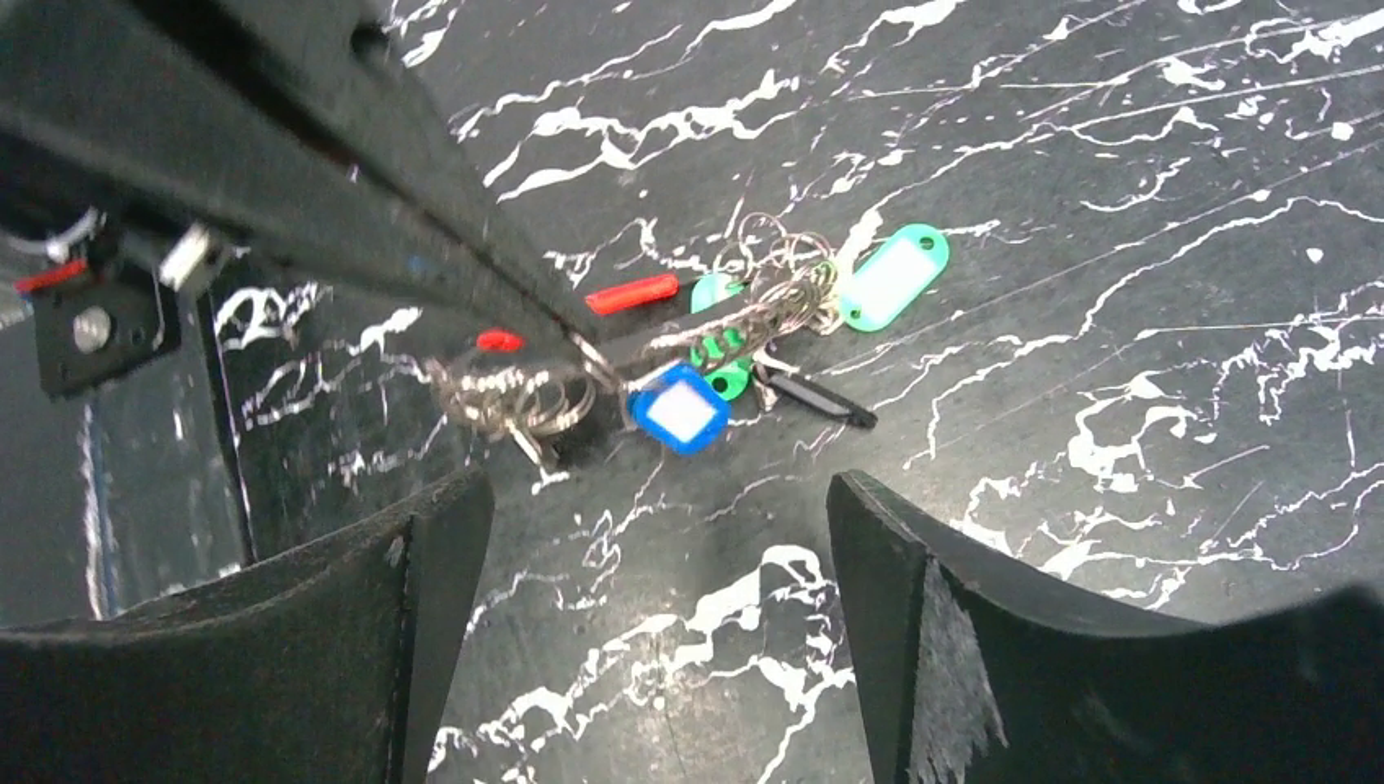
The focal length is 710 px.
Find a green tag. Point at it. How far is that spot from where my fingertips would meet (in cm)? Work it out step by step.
Where the fingertips would meet: pixel (655, 483), depth ≈ 14.9 cm
Green tag: pixel (906, 265), depth ≈ 26.5 cm
Ahead = object depth − fingertip depth = 26.5 − 14.9 = 11.6 cm
Right of the fingertips ≈ 8.8 cm
Down from the fingertips ≈ -6.8 cm
Distance = √(ahead² + right² + down²) = √(11.6² + 8.8² + (-6.8)²) = 16.1 cm
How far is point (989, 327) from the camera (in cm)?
25.5
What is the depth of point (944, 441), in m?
0.249
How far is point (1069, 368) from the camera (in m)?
0.246
